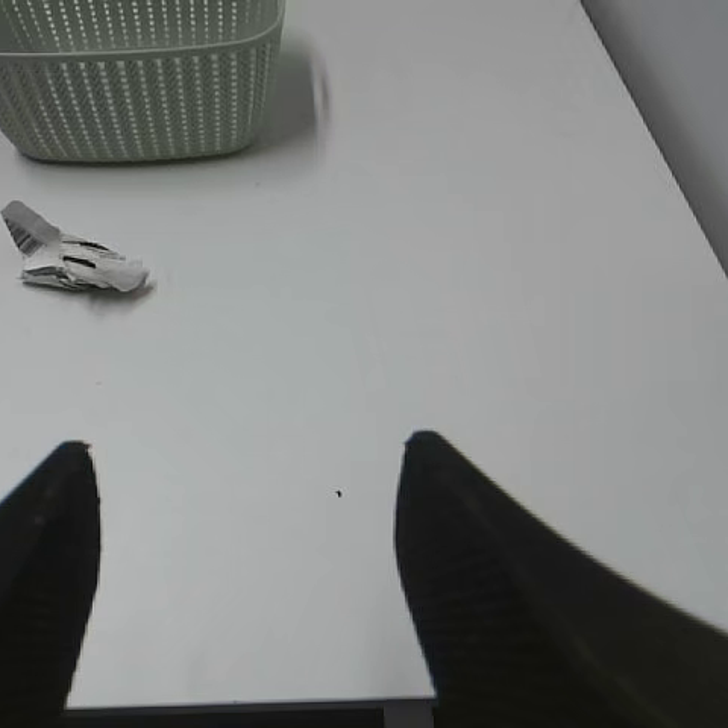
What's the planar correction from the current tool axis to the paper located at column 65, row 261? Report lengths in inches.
It's 4.0 inches to the left and 2.7 inches down.
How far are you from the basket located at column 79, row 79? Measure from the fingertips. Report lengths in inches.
Estimated at 15.2 inches.
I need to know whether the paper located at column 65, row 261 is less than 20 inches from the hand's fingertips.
yes
